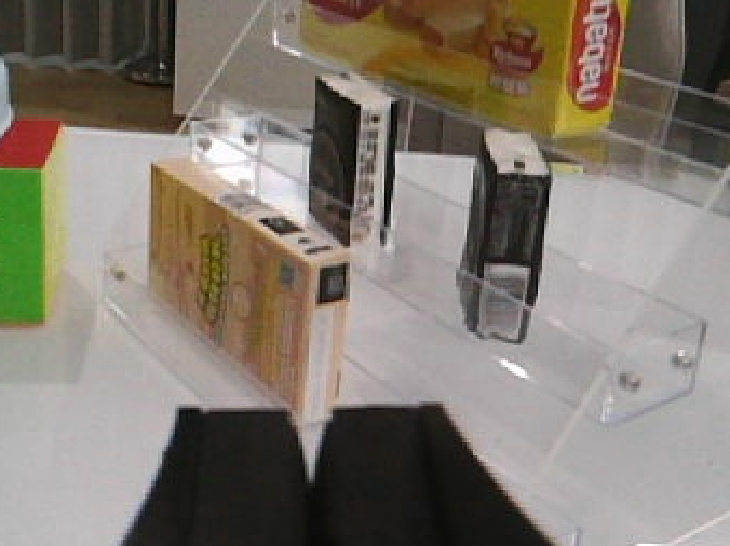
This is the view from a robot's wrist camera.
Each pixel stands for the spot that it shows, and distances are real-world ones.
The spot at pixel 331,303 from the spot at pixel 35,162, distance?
18.1 cm
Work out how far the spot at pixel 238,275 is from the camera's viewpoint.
51.8 cm
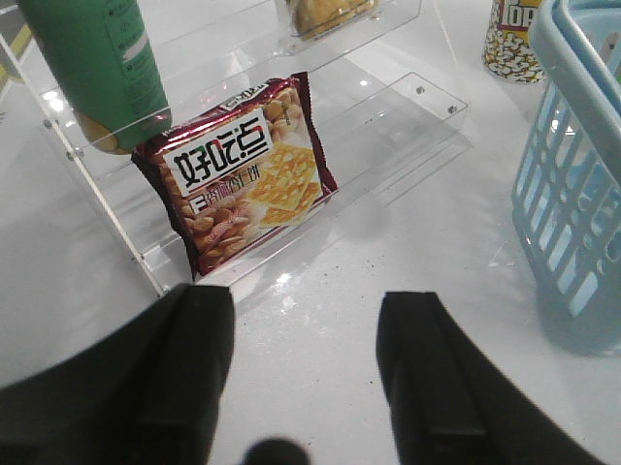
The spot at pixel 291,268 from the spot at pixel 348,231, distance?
6.4 cm
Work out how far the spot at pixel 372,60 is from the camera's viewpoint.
59.5 cm
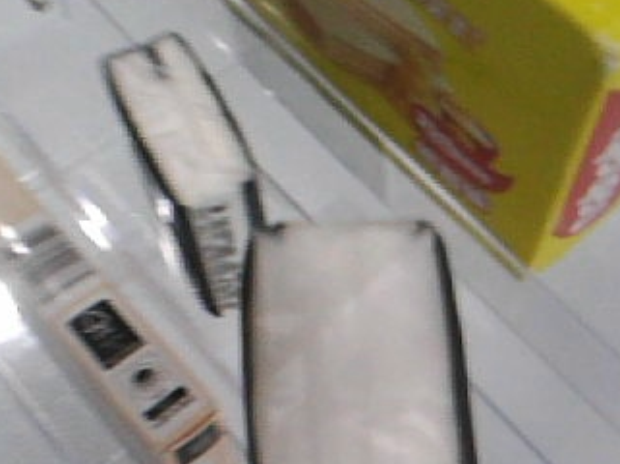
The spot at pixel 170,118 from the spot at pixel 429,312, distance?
17.7 cm
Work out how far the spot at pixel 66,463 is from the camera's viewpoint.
36.4 cm
